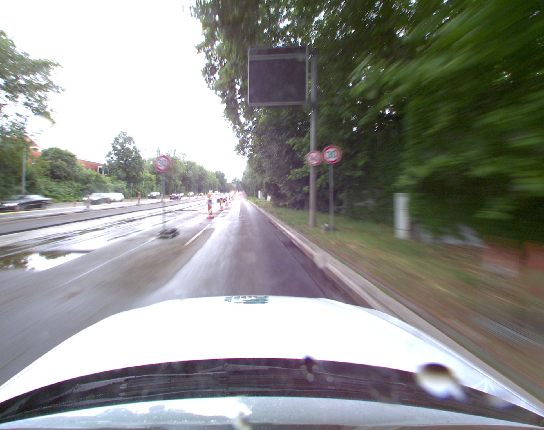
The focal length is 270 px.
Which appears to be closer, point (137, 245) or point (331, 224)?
point (137, 245)

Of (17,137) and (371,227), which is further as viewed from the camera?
(17,137)

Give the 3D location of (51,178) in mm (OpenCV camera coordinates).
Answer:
(-34614, -5471, 38865)

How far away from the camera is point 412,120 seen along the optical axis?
8143 mm

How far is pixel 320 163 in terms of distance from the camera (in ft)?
36.7

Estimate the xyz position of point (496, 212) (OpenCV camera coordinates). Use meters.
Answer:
(5.58, -0.10, 7.58)

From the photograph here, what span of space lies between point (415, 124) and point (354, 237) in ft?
11.9

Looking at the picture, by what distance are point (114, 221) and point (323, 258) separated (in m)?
13.2

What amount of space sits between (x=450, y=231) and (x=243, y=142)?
997 inches

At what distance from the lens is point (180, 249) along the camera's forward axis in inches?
298

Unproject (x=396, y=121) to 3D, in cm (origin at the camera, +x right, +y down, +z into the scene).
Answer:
(470, -358, 1080)

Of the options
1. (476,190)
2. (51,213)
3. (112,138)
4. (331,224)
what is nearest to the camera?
(476,190)

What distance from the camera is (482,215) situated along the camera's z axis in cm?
640

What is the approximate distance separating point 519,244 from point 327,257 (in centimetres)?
483

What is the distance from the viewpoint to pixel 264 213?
21.9 m

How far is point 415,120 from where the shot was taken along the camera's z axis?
8100 mm

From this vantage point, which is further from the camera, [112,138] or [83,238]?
[112,138]

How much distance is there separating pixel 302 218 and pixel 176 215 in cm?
946

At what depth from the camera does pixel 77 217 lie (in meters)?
15.4

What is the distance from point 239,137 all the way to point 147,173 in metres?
49.0

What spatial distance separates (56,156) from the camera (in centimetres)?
3707

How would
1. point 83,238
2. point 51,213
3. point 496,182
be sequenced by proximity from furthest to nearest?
point 51,213 → point 83,238 → point 496,182

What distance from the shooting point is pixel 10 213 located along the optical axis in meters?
17.6
